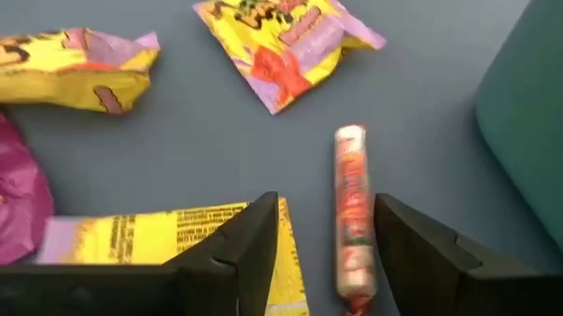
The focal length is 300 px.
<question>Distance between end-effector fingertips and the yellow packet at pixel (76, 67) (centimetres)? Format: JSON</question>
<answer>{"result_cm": 9.8}</answer>
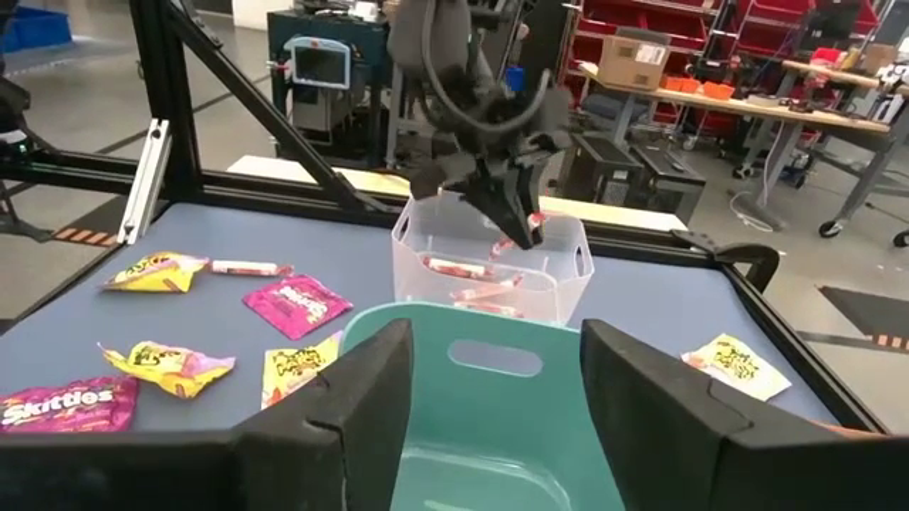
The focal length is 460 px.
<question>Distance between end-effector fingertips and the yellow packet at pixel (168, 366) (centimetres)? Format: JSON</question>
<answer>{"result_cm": 31.4}</answer>
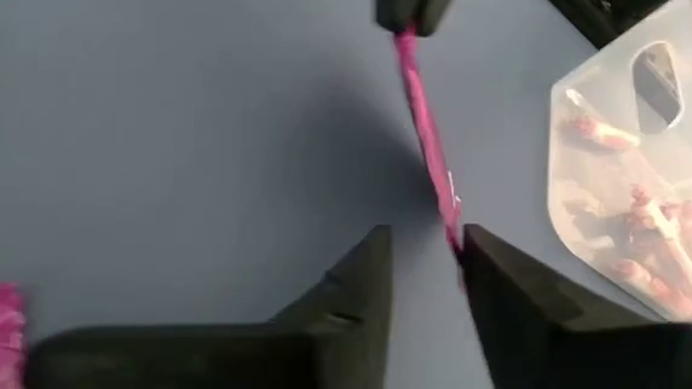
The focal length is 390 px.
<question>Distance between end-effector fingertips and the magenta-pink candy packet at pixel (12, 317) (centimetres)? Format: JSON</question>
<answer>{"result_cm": 9.0}</answer>
